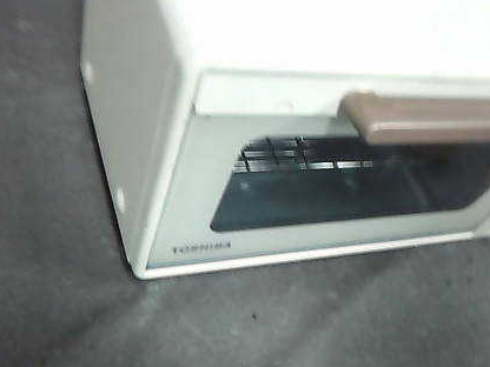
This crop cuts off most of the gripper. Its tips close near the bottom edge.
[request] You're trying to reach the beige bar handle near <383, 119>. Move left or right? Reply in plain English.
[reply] Right, as far as I can tell.
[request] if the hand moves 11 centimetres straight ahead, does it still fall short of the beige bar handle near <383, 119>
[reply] Yep.
